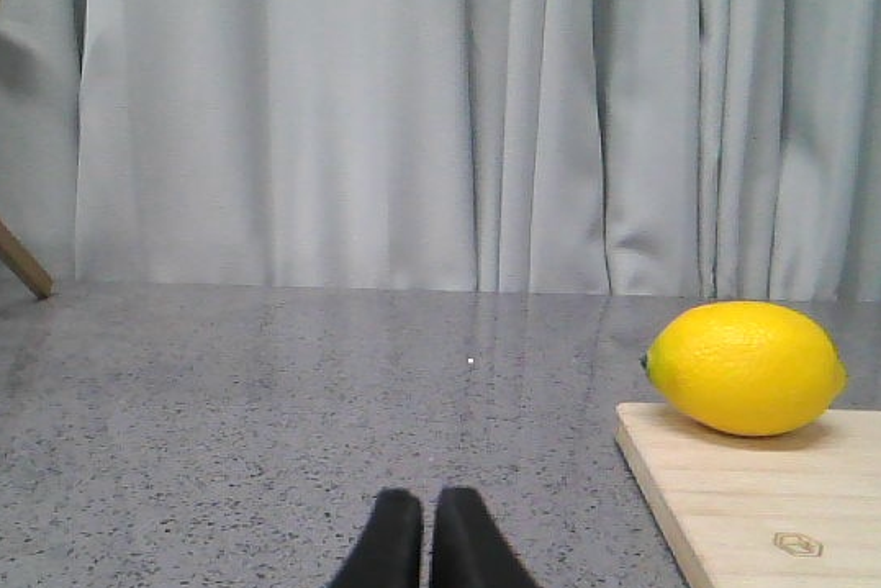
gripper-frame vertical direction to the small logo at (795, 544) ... down
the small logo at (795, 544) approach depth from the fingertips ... 0.153 m
